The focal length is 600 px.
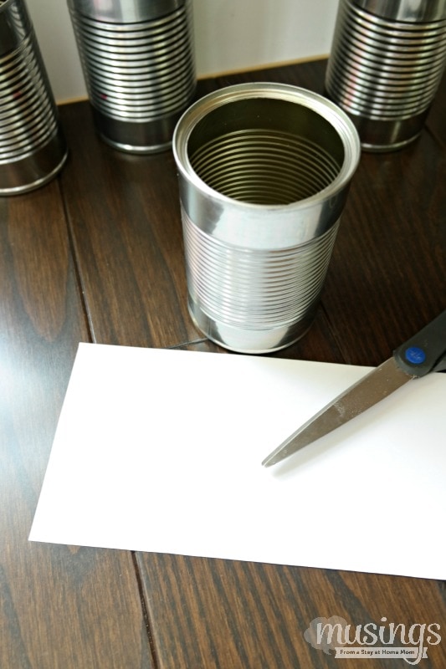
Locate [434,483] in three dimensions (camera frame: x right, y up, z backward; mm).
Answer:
(140, -98, -397)

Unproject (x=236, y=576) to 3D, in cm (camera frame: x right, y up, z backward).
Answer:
(1, -15, -37)

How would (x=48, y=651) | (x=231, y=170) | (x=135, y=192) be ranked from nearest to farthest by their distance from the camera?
(x=48, y=651)
(x=231, y=170)
(x=135, y=192)

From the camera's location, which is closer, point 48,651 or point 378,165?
point 48,651

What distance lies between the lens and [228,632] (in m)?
0.35

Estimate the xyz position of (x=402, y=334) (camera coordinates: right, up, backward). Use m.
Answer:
(0.14, 0.00, -0.46)

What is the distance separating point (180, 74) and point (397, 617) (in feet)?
1.48

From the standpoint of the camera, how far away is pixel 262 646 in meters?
0.35

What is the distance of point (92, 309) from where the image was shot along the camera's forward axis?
47cm

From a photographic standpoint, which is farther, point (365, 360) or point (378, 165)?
point (378, 165)

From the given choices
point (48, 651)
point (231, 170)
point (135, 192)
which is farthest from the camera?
point (135, 192)

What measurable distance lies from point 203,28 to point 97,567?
49cm

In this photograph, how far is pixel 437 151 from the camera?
1.87ft

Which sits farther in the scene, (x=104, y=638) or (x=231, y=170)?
(x=231, y=170)

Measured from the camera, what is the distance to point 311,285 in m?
0.41

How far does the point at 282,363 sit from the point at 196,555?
0.15 m

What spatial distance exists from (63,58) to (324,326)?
0.36 m

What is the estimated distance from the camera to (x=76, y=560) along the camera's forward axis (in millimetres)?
372

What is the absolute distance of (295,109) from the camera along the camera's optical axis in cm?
39

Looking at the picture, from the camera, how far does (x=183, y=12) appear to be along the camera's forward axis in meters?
0.49

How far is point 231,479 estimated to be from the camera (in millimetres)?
397

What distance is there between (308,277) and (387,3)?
0.25 meters

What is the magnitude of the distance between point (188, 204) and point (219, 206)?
0.12 ft
